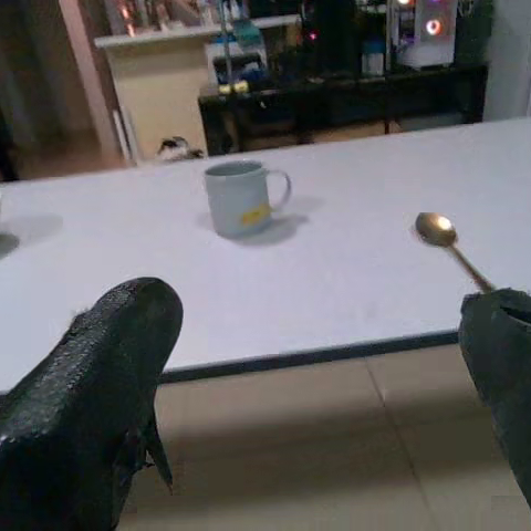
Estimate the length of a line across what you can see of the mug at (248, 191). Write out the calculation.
Actual size ≈ 9.6 cm
Edge pixels: (244, 160), (255, 232)
Size in the image = √((255 - 244)² + (232 - 160)²) = 73 px
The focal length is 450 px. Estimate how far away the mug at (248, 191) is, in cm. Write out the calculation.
Distance = focal length × actual size / size in the image = 450 × 9.6 / 73 = 59.2 cm
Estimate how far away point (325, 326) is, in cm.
39.7
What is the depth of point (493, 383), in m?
0.081
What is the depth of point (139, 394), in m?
0.074
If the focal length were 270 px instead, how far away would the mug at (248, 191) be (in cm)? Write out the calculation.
Distance = focal length × actual size / size in the image = 270 × 9.6 / 73 = 35.5 cm
